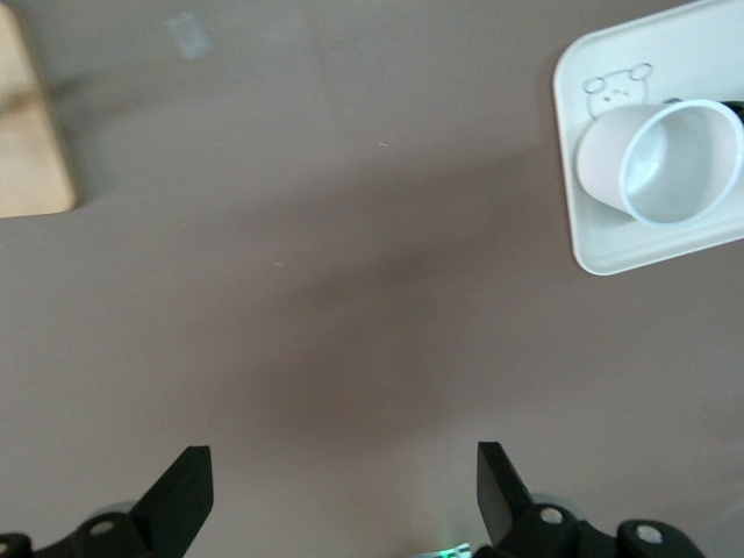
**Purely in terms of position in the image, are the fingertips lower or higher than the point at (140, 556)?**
higher

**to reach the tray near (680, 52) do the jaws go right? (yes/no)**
yes

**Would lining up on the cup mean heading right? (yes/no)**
yes

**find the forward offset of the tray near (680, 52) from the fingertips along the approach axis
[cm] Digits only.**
24.0

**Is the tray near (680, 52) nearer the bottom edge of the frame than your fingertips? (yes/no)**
no

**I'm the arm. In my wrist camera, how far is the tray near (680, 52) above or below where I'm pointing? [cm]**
24.0 up

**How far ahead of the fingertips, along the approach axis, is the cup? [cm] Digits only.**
26.8

